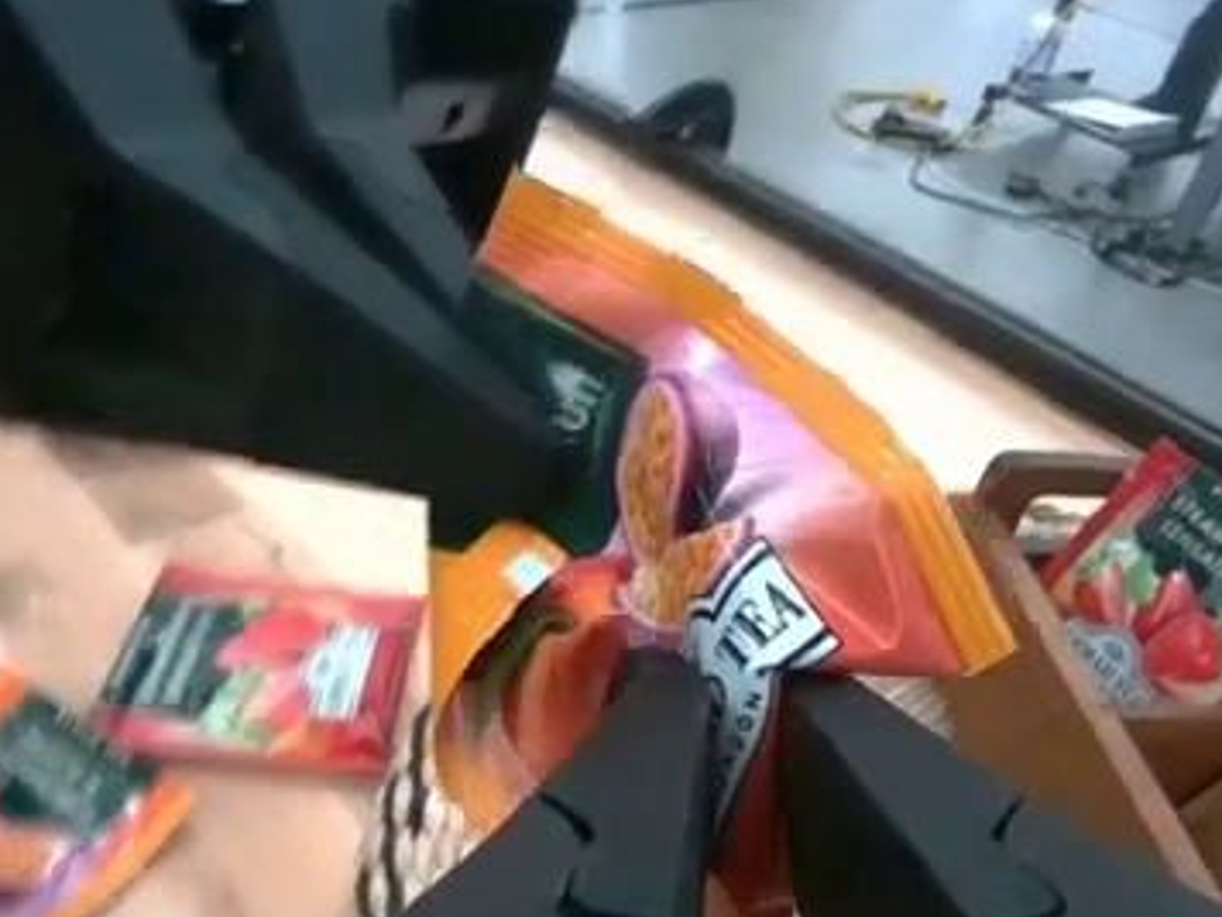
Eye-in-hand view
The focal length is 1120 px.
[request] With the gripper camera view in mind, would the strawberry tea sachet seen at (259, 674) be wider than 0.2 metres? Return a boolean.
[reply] False
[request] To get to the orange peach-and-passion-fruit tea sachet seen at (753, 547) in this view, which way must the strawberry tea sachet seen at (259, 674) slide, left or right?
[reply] Right
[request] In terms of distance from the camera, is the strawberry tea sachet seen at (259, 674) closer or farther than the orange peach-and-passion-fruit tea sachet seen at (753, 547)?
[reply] Farther
